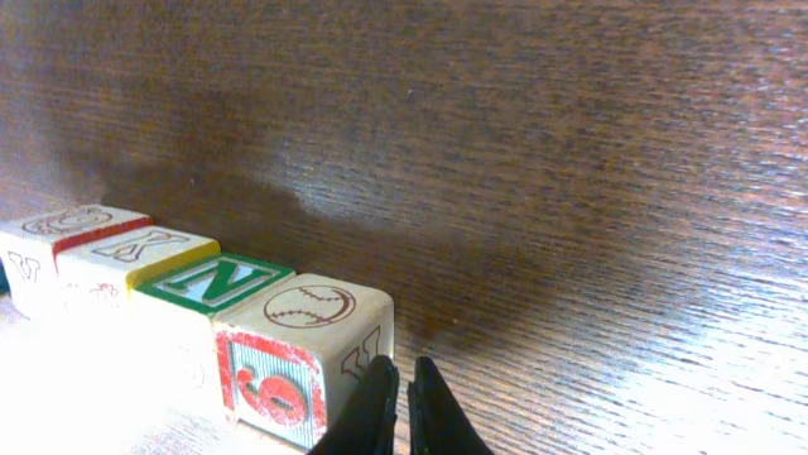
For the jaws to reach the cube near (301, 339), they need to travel 19 millimetres to the left, 17 millimetres up and 8 millimetres back.
